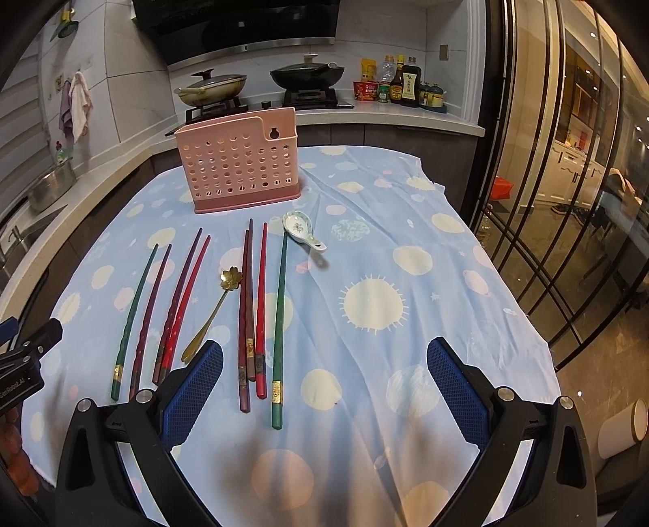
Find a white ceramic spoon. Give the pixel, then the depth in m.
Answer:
[302, 231], 0.325 m

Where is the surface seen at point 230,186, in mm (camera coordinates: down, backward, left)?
(-134, -356, 149)

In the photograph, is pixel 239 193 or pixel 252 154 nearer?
pixel 252 154

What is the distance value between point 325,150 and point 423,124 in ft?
1.580

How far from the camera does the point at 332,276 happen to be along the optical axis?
0.271 metres

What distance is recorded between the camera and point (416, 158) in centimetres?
55.9

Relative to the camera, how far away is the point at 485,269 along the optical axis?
0.279 meters

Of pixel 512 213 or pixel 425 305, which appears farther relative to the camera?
pixel 512 213

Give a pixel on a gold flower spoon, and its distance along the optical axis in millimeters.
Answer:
(215,308), 241 millimeters

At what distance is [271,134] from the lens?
0.360 metres

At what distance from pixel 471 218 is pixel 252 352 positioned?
1.221 meters

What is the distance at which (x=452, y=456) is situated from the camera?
0.135 m

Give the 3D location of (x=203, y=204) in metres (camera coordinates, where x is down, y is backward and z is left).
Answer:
(-0.112, -0.370, 0.201)

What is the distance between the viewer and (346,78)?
105.1 cm

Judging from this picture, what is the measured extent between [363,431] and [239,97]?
147.3cm

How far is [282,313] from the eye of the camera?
0.777 feet

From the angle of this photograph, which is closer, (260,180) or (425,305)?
(425,305)

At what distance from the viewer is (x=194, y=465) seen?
0.130 m

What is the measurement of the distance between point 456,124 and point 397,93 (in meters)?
0.395

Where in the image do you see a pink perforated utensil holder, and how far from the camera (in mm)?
(239,162), 332 mm
